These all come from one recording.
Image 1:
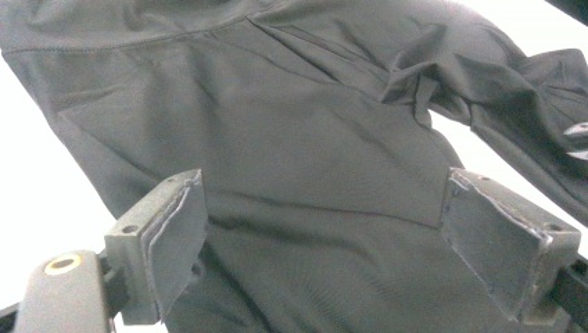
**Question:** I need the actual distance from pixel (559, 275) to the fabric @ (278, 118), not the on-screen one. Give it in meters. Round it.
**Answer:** Around 0.17 m, point to point.

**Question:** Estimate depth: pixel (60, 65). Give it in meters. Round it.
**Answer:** 0.19 m or so.

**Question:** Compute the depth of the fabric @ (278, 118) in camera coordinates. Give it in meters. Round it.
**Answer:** The depth is 0.20 m.

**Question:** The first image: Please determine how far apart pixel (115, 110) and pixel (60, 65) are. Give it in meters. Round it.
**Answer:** They're about 0.05 m apart.

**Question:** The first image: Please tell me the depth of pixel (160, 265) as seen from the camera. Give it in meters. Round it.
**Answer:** 0.07 m, roughly.

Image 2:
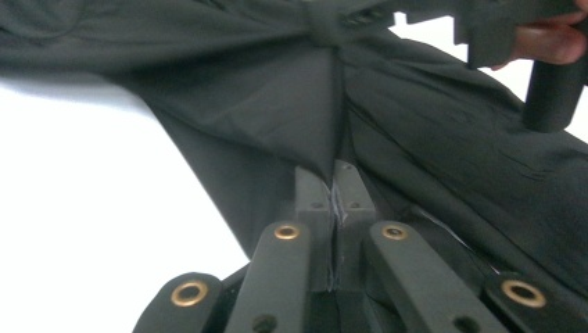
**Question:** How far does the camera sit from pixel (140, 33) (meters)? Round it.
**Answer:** Maybe 0.19 m.

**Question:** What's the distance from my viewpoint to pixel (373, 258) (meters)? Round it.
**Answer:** It's 0.07 m away.

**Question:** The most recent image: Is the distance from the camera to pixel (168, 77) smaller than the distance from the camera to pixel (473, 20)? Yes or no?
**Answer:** no

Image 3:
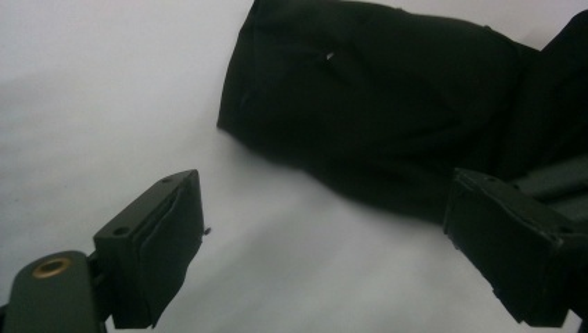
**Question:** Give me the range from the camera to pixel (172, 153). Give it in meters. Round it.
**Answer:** Roughly 0.15 m from the viewpoint.

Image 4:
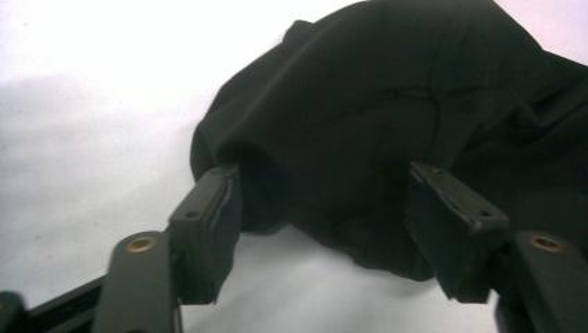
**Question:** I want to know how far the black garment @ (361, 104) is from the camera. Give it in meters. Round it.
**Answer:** Estimated at 0.11 m.

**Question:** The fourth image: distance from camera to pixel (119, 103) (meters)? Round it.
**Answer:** Looks like 0.14 m.

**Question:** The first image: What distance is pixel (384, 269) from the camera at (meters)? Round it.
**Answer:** Estimated at 0.16 m.

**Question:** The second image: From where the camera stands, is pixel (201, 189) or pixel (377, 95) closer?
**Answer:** Pixel (201, 189) sits closer.

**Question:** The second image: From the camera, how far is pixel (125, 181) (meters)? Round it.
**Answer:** Estimated at 0.15 m.

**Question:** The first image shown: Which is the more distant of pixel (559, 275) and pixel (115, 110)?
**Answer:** Pixel (115, 110) is further away.

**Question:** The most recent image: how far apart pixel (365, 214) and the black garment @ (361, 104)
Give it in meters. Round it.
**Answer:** Looks like 0.04 m.

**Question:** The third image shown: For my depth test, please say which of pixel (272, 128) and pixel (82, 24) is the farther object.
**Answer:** I'd go with pixel (82, 24).

